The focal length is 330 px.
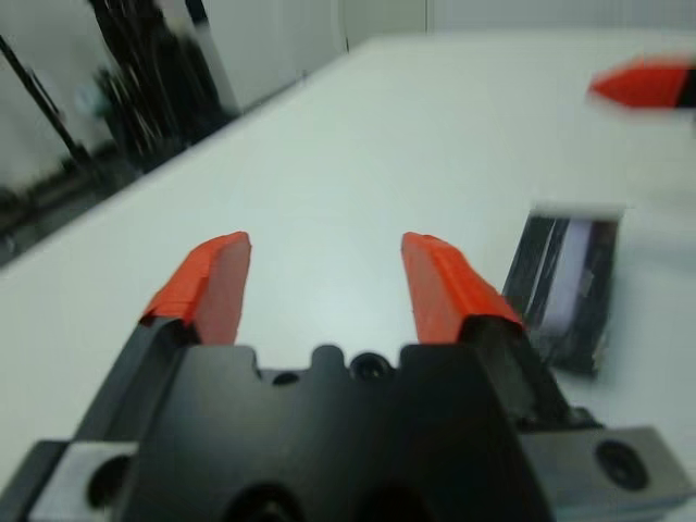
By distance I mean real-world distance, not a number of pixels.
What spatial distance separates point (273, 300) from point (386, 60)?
722 mm

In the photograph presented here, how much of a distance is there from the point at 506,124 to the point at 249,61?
2.763 metres

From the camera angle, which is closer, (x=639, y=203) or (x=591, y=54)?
(x=639, y=203)

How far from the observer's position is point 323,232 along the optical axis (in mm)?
337

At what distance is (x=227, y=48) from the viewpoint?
8.164ft

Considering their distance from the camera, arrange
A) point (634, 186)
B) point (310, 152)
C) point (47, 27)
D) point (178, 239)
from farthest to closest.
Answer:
point (47, 27), point (310, 152), point (178, 239), point (634, 186)

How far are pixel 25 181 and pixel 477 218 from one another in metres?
3.747

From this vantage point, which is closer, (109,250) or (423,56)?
(109,250)

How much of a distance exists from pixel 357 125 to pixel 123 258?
38.2 cm

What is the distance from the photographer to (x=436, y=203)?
0.328 meters

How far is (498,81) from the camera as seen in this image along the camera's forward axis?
53.1cm

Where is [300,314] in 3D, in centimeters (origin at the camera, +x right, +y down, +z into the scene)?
(-2.2, 3.3, 26.5)

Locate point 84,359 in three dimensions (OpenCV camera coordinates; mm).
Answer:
(-212, 75, 285)

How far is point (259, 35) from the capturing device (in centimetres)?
250.9

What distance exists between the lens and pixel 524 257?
225mm

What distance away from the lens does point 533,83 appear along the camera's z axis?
497mm

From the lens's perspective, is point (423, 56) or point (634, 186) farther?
point (423, 56)

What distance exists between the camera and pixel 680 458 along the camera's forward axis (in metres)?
0.148

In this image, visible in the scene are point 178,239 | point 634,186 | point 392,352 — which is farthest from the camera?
point 178,239

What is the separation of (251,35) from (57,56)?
1488 mm

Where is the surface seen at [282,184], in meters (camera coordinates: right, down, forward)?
(-0.059, -0.118, 0.431)

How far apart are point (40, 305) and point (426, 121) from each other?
1.772ft

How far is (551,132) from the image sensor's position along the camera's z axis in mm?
380
